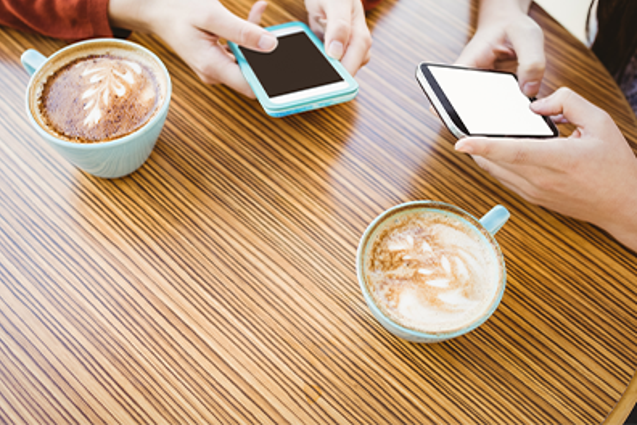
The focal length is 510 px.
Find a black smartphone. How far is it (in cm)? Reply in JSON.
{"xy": [481, 103], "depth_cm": 39.4}
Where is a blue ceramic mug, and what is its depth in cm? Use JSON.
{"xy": [98, 150], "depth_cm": 33.6}
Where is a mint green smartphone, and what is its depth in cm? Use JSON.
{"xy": [295, 73], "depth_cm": 41.8}
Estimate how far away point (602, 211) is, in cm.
37.9
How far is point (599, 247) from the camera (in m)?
0.383
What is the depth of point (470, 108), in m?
0.386
